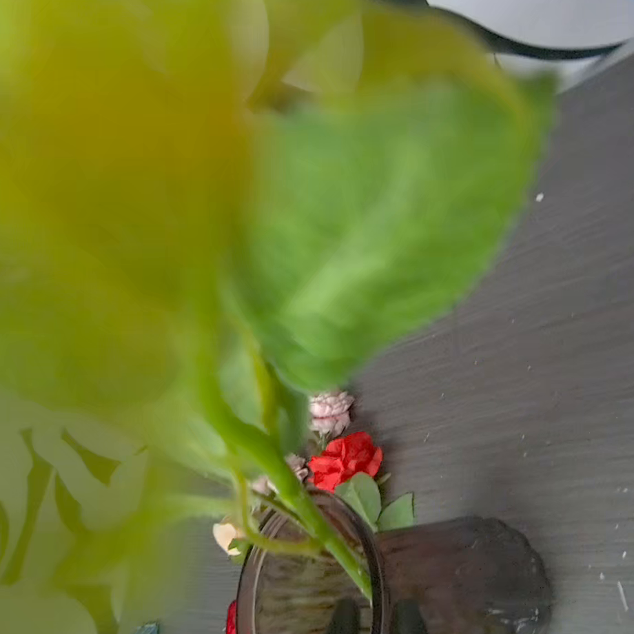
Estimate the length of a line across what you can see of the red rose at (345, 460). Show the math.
Real span ≈ 7.3 cm
Endpoints: (311, 473), (380, 448)
Apparent span = sqrt((380 - 311)^2 + (473 - 448)^2) = 73 px
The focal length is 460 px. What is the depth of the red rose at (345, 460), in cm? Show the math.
Distance = focal length * real span / apparent span = 460 * 7.3 / 73 = 46.0 cm
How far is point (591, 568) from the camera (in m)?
0.334
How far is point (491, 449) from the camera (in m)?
0.410
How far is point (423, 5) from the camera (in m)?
0.450
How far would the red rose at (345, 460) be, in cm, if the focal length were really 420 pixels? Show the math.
Distance = focal length * real span / apparent span = 420 * 7.3 / 73 = 42.0 cm
